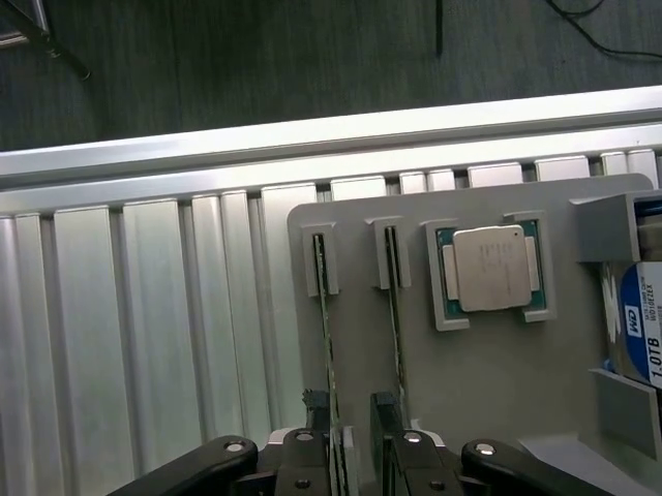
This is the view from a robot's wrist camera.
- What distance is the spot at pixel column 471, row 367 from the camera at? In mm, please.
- 222 mm
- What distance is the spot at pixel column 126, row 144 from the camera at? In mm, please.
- 232 mm
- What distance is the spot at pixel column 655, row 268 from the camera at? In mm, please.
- 183 mm
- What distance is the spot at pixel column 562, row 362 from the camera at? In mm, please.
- 223 mm
